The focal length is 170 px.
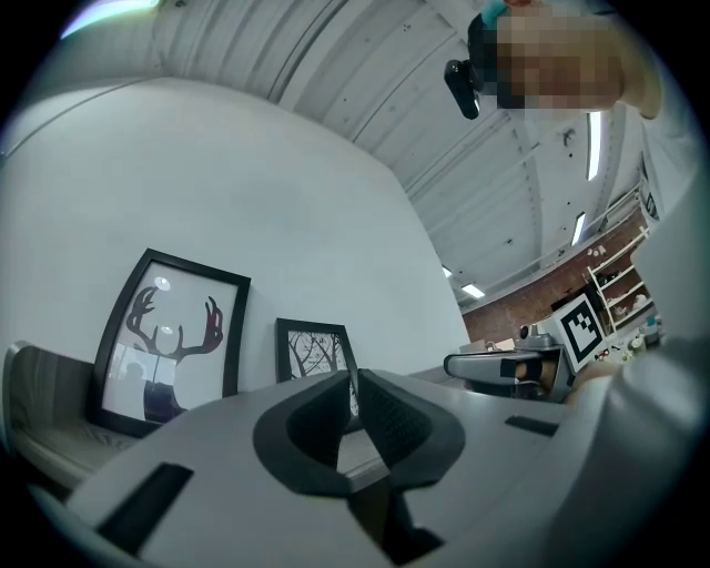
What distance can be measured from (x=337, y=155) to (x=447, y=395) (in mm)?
993

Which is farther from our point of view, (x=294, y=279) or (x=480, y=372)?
(x=294, y=279)

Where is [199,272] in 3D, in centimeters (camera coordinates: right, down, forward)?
(-20.2, -1.6, 17.1)

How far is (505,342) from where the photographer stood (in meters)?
3.39

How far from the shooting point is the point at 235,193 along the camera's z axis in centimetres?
27.9

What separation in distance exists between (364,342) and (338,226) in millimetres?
296

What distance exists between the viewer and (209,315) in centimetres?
15.7

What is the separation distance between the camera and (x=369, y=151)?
47.93 inches

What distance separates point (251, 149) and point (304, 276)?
1.509 ft

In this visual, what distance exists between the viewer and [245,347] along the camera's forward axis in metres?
0.18

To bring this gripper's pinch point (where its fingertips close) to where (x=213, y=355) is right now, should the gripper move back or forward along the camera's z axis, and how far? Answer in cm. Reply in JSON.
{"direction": "forward", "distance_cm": 2.8}

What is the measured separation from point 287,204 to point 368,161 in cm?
103.9

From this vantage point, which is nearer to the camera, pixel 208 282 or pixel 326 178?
pixel 208 282

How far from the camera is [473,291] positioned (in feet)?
10.39

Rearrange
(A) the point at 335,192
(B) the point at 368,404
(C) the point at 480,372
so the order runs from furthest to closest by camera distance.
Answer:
(A) the point at 335,192 > (C) the point at 480,372 > (B) the point at 368,404

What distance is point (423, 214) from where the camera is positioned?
1.83m

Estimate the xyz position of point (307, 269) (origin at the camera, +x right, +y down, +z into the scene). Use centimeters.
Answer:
(-8.7, -2.9, 30.5)

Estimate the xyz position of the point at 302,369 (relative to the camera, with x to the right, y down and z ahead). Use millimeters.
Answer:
(-69, 113, 202)

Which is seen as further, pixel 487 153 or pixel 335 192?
pixel 487 153

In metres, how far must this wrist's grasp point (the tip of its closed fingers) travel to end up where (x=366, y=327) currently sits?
0.21

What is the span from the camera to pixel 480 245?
7.714 ft

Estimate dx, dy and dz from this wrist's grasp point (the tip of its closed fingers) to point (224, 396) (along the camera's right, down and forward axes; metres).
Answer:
(-0.137, 0.058, 0.013)

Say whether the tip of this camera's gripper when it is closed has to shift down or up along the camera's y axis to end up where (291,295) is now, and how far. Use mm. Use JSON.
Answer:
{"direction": "up", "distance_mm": 35}

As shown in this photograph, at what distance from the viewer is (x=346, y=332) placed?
28.8 centimetres

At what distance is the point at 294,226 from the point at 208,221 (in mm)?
167

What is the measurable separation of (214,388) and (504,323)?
5.48 metres

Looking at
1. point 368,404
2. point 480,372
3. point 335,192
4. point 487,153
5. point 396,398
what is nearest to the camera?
point 396,398
